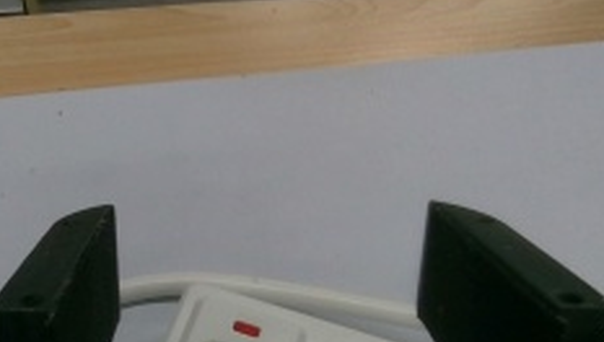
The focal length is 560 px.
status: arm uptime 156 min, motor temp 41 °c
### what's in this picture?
two dark gripper fingers are over a pale surface with a wooden edge, and part of a white plastic device and a white cable show at the bottom.

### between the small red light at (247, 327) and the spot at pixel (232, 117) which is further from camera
The more distant is the spot at pixel (232, 117).

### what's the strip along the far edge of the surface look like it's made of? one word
wood

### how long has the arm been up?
156 minutes

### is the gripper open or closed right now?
it's open, with a wide gap between the fingers.

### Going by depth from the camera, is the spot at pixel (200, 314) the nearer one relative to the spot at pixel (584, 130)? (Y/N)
Y

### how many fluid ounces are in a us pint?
16 fluid ounces

